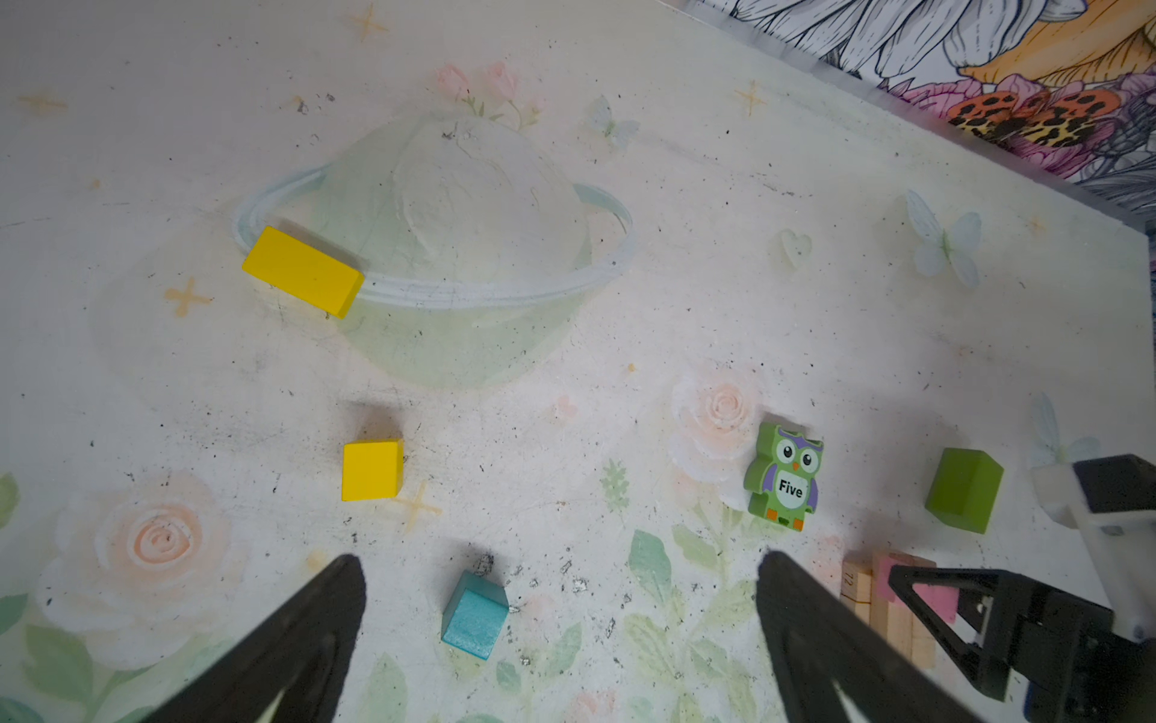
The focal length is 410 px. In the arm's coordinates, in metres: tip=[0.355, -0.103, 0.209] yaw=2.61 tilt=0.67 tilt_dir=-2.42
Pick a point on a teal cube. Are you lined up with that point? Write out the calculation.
Teal cube: at (471, 619)
Where the gripper would land if lowered vertically: (492, 475)
Offset right in the picture ≈ -0.012 m
Offset up in the picture ≈ -0.073 m
Picture right, in the arm's axes = (cos(yaw), sin(yaw)) = (cos(2.61), sin(2.61)) = (-0.862, 0.507)
Picture up, in the arm's axes = (-sin(yaw), cos(yaw)) = (-0.507, -0.862)
Move = offset right * picture right + offset up * picture up = -0.012 * (-0.862, 0.507) + (-0.073) * (-0.507, -0.862) = (0.047, 0.057) m
New position = tip + move = (0.355, -0.103) + (0.047, 0.057) = (0.402, -0.046) m
Length of the move = sqrt(0.047^2 + 0.057^2) = 0.074 m
Lined up (within 0.02 m)? 0.074 >= 0.02, so no
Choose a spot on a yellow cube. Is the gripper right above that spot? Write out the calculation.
Yellow cube: at (371, 468)
Where the gripper would land if lowered vertically: (492, 475)
Offset right in the picture ≈ -0.072 m
Offset up in the picture ≈ 0.010 m
Picture right, in the arm's axes = (cos(yaw), sin(yaw)) = (cos(2.61), sin(2.61)) = (-0.862, 0.507)
Picture up, in the arm's axes = (-sin(yaw), cos(yaw)) = (-0.507, -0.862)
Move = offset right * picture right + offset up * picture up = -0.072 * (-0.862, 0.507) + 0.010 * (-0.507, -0.862) = (0.057, -0.045) m
New position = tip + move = (0.355, -0.103) + (0.057, -0.045) = (0.412, -0.148) m
Length of the move = sqrt(0.057^2 + (-0.045)^2) = 0.073 m
Lined up (within 0.02 m)? 0.073 >= 0.02, so no
